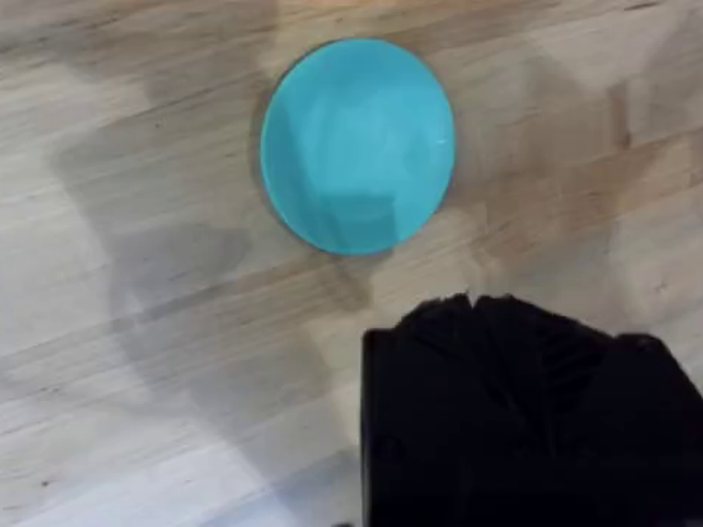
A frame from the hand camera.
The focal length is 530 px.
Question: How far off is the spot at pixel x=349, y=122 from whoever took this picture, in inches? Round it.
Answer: 11 inches

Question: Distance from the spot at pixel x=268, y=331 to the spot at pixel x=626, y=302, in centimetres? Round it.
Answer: 28 centimetres

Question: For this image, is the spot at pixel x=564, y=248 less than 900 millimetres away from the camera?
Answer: yes

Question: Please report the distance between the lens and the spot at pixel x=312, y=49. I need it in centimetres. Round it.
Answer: 27 centimetres

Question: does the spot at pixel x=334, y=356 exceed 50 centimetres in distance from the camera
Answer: no

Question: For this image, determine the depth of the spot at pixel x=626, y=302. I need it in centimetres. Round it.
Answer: 42 centimetres

